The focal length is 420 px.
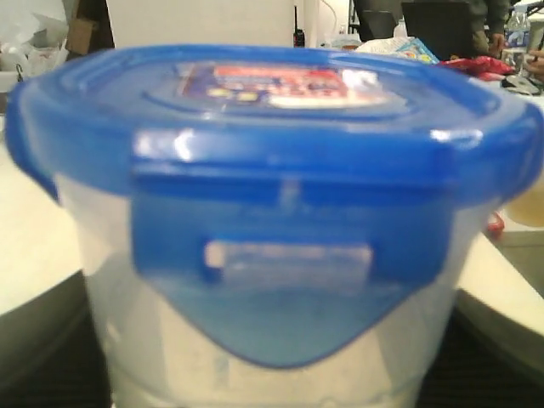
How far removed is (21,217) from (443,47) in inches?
58.55

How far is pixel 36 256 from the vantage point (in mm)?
437

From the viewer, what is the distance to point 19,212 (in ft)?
1.754

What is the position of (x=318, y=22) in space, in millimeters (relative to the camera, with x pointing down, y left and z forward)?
(-714, -210, 1848)

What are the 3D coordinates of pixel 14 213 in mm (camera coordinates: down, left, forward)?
(36, 321, 530)

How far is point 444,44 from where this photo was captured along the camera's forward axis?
1535 mm

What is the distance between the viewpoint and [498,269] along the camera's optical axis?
403 millimetres

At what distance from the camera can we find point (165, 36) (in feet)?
6.841

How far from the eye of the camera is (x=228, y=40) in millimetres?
1997

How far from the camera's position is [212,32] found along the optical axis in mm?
2006

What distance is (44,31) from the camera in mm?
3245

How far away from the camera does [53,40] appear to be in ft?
10.626

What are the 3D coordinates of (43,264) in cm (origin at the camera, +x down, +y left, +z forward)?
(8.0, 22.7, 42.4)

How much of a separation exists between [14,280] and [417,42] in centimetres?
120.3
